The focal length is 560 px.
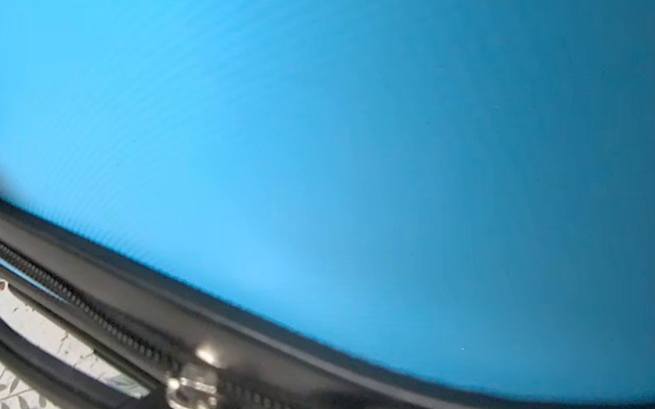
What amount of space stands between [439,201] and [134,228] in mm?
42

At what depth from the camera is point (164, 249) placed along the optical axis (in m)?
0.076

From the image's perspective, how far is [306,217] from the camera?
0.203 ft

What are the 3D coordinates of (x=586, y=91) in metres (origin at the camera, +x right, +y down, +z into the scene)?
(0.019, -0.008, 0.049)

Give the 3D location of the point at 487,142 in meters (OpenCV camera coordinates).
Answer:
(0.012, -0.005, 0.052)

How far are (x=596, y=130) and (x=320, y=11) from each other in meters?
0.023

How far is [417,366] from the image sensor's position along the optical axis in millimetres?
74

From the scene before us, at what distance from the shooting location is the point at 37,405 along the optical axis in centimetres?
22.4

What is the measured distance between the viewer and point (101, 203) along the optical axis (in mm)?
76

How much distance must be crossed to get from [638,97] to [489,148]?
0.010 meters

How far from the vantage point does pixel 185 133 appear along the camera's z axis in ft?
0.192

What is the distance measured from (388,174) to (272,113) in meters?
0.012

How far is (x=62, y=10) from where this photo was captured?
0.179ft

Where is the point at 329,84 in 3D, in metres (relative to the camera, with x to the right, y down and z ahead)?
(0.000, -0.010, 0.050)

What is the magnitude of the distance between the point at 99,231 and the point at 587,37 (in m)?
0.066

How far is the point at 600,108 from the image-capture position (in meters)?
0.050

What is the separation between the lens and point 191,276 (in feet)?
0.258
